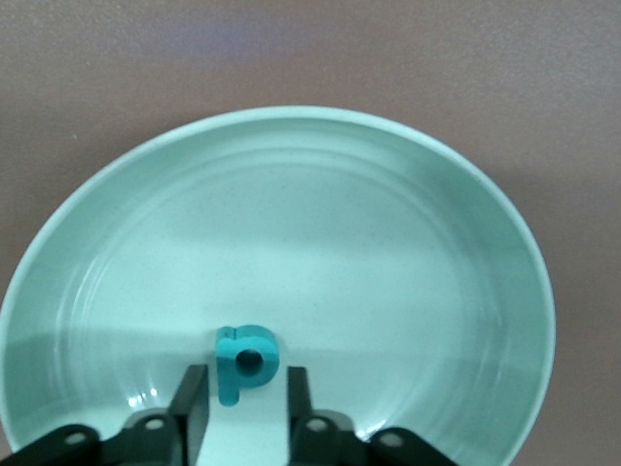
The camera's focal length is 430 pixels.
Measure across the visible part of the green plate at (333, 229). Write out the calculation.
Real span ≈ 17.7 cm
Edge pixels: (18, 266), (553, 307)
Span in pixels = √((553 - 18)² + (307 - 266)²) = 537 px
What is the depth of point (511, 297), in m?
0.16
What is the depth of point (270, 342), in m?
0.16
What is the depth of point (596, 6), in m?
0.15
